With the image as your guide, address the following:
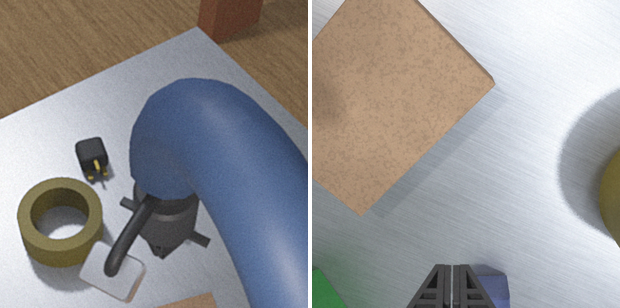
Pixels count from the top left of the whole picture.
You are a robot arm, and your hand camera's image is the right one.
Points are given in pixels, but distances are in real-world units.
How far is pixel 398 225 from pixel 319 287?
0.08m

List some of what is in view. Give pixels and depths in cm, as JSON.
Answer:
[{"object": "box", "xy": [370, 97], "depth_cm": 20.5}, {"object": "cube", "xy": [496, 289], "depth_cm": 26.9}]

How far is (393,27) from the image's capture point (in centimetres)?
19.2

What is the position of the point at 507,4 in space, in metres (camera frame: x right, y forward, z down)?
(0.024, 0.218, -0.088)

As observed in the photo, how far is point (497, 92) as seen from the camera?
236 millimetres

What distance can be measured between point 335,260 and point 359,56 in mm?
164

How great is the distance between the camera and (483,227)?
0.27 m

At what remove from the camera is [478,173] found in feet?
0.84

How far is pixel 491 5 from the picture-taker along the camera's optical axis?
0.22 meters

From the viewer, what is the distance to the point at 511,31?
0.22 metres

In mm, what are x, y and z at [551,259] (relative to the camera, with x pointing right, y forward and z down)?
(64, 280, 79)

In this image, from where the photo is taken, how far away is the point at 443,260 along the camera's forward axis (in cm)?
28.1

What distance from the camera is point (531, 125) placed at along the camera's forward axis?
0.24 m

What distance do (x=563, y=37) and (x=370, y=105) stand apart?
12.2cm

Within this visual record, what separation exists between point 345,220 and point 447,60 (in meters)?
0.14
